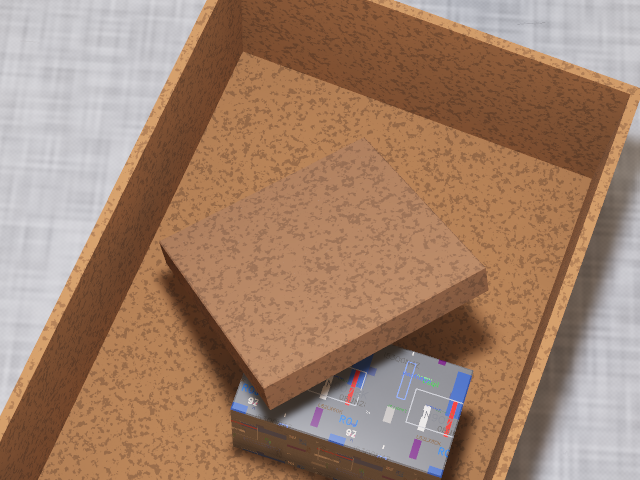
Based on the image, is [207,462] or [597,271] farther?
[597,271]

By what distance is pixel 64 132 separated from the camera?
3.348ft

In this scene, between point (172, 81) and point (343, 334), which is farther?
point (172, 81)

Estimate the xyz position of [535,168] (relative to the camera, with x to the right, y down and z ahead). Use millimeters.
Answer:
(141, -47, 1018)

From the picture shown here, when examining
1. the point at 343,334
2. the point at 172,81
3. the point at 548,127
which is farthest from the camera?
the point at 548,127

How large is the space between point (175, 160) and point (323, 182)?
0.105m

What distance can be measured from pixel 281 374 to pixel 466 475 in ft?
0.558

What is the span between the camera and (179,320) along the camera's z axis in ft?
3.179

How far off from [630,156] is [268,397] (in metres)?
0.336

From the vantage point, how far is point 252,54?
1.044 meters

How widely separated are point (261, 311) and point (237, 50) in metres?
0.236

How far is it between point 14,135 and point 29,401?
239 millimetres

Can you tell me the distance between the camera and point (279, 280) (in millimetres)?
874

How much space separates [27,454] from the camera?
0.881 m

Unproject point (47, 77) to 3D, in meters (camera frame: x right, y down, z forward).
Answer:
(-0.182, -0.109, 1.036)

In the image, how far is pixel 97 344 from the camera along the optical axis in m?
0.948

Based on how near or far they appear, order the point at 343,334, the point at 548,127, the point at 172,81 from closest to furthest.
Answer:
the point at 343,334 → the point at 172,81 → the point at 548,127

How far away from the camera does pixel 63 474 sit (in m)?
0.929

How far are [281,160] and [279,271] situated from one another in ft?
0.502

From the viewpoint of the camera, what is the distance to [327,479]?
3.061 feet

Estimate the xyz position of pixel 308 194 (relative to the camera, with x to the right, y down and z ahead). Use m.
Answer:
(-0.007, -0.027, 0.917)

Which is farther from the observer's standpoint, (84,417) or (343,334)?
(84,417)

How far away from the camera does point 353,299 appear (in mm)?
855
